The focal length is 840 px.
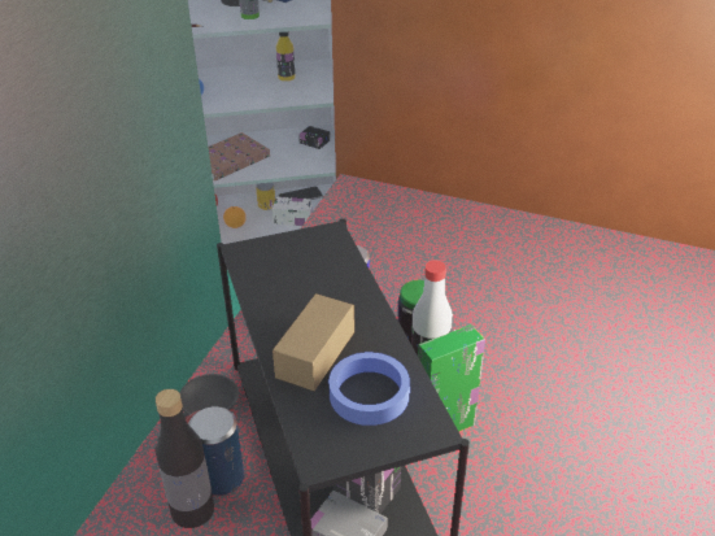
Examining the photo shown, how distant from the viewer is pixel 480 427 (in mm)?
1286

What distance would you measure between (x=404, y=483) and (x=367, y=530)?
0.368 feet

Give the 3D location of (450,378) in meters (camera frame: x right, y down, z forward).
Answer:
(0.133, 0.157, 1.188)

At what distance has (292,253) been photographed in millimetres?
1211

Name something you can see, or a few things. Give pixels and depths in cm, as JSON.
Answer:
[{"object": "box", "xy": [348, 527], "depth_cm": 110.5}, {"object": "bowl", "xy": [209, 393], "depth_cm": 134.0}, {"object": "bottle", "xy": [182, 465], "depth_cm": 106.6}]

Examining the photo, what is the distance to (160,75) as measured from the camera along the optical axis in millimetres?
1716

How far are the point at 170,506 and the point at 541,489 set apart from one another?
521mm

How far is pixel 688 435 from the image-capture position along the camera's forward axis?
4.167 ft

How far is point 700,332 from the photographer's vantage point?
1447 millimetres

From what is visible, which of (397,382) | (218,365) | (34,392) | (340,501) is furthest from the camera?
(34,392)

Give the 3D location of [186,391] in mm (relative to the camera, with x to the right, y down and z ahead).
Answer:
(-272, 196, 1331)

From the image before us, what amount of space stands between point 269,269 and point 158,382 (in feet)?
3.029

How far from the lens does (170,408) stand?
40.16 inches

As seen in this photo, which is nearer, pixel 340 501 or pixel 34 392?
pixel 340 501

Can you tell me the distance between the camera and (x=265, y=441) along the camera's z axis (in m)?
1.253

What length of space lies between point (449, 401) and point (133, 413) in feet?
3.138

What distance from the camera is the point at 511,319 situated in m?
1.476

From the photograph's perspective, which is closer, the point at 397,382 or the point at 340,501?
the point at 397,382
